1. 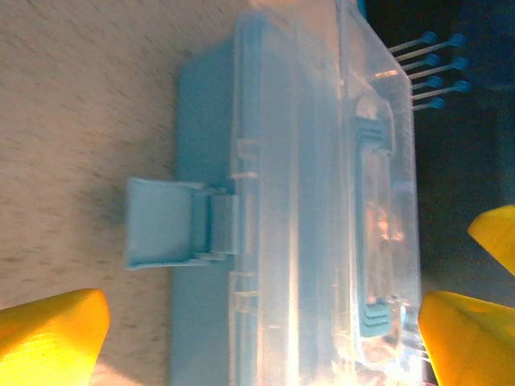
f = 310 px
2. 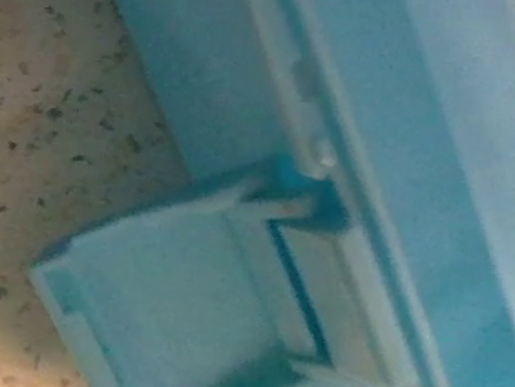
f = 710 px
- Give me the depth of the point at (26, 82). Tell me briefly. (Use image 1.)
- Maybe 159 mm.
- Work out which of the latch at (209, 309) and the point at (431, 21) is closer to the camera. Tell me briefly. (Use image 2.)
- The latch at (209, 309) is in front.
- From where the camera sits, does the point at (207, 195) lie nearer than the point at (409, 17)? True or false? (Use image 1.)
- True
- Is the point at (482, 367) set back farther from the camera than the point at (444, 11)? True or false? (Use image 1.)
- False
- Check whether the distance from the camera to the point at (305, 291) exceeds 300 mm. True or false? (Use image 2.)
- False
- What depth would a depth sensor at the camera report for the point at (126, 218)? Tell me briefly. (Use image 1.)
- The camera is 194 mm from the point at (126, 218).
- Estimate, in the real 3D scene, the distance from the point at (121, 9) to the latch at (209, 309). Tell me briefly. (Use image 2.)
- The distance is about 72 mm.
